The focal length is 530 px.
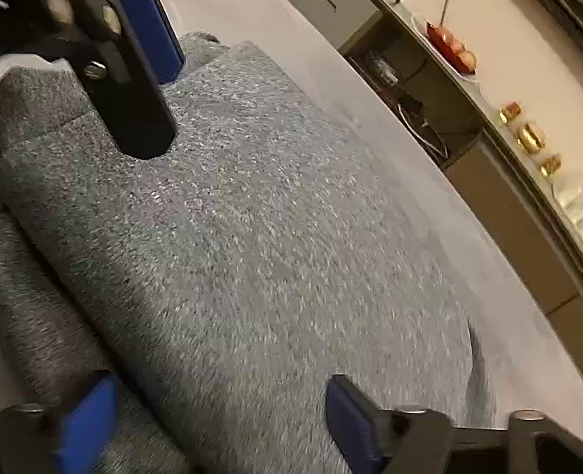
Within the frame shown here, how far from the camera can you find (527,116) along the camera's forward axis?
1.77 meters

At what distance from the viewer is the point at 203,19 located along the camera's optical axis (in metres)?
0.46

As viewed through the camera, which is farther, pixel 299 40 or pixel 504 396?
pixel 299 40

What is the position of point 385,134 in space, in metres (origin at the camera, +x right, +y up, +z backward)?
(0.109, 0.117, -0.598)

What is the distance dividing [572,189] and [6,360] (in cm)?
186.6

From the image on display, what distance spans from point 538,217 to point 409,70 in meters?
0.69

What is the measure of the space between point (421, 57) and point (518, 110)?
1.286 feet

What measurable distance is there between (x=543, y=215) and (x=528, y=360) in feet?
3.81

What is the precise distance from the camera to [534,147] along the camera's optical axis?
1.73 m

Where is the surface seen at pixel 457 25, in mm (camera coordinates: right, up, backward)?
(622, 770, -1782)

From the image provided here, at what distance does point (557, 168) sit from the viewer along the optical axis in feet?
5.72

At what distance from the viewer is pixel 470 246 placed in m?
0.58

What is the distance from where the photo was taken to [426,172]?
2.039 ft

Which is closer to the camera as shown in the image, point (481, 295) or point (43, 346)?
point (43, 346)

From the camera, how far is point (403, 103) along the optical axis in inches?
69.23

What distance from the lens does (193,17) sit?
1.462ft

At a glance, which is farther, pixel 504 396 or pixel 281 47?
pixel 281 47
